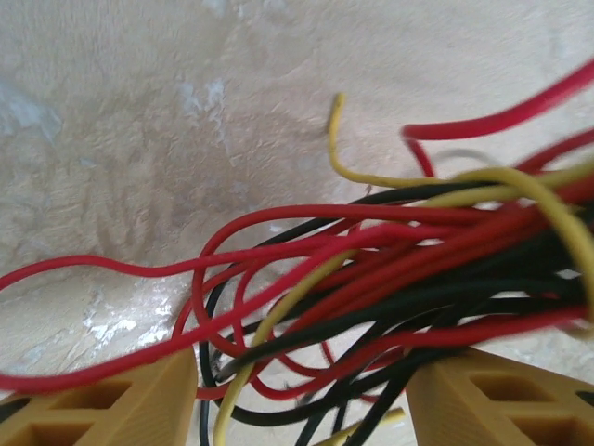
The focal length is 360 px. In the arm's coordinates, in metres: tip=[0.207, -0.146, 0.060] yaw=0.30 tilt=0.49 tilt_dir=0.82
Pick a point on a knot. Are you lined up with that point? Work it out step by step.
Knot: at (371, 280)
Where the gripper would land: (249, 295)
Offset right in the picture ≈ 0.005 m
Offset up in the picture ≈ 0.027 m
Picture right, in the arm's axes = (cos(yaw), sin(yaw)) = (cos(0.30), sin(0.30)) = (0.955, 0.296)
Picture up, in the arm's axes = (-sin(yaw), cos(yaw)) = (-0.296, 0.955)
Move = offset right × picture right + offset up × picture up = 0.005 × (0.955, 0.296) + 0.027 × (-0.296, 0.955) = (-0.003, 0.027) m
New position = tip + move = (0.207, -0.146) + (-0.003, 0.027) = (0.204, -0.119) m
Distance to move = √((-0.003)² + 0.027²) = 0.027 m
Lined up (within 0.02 m)? 0.027 ≥ 0.02, so no
